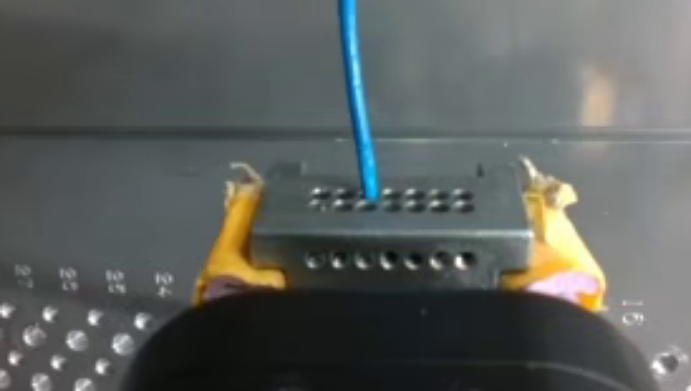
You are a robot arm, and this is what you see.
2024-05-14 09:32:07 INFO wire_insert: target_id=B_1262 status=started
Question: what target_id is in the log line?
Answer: The target_id is B_1262.

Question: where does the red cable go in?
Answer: The cable is blue, not red, and it goes into one of the holes on top of the grey block.

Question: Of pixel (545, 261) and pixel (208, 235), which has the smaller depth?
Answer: pixel (545, 261)

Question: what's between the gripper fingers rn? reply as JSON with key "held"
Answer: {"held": "grey block with rows of holes"}

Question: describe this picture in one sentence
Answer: A grey block with rows of round holes sits between two yellow-orange fingers, with a blue cable going into its top and a metal plate with numbered holes behind it.

